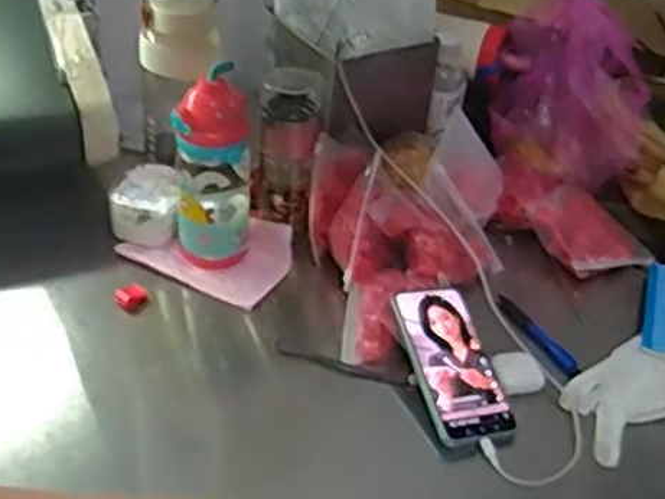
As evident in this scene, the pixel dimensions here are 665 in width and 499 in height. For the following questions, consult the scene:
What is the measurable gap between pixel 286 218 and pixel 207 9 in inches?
9.38

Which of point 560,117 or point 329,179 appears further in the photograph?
point 560,117

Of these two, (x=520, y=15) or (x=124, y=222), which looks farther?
(x=520, y=15)

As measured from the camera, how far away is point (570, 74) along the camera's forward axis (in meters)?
1.032

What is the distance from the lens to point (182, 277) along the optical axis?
928 mm

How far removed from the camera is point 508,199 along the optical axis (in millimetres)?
1003

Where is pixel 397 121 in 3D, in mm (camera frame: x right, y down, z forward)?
(76, -149, 999)

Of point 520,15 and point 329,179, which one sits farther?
point 520,15

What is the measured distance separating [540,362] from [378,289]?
0.174 meters

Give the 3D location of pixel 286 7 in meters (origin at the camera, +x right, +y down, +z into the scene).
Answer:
(-0.053, -0.279, 0.989)

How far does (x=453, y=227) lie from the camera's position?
948 millimetres

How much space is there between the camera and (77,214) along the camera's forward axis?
1.035m

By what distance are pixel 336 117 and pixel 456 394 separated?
346 millimetres

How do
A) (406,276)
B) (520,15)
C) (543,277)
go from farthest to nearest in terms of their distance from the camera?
(520,15) > (543,277) > (406,276)

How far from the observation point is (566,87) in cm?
103.5

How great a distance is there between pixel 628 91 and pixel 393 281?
40.1 centimetres

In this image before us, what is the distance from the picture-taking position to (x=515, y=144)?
1.060 meters

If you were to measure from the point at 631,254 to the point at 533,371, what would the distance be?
247mm

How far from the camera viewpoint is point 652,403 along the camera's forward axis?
79.7cm

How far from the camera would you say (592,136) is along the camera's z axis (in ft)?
3.300

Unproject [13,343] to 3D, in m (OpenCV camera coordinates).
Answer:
(-0.325, 0.096, 0.899)

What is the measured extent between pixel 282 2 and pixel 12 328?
0.466m

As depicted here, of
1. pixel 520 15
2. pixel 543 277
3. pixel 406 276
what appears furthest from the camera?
pixel 520 15
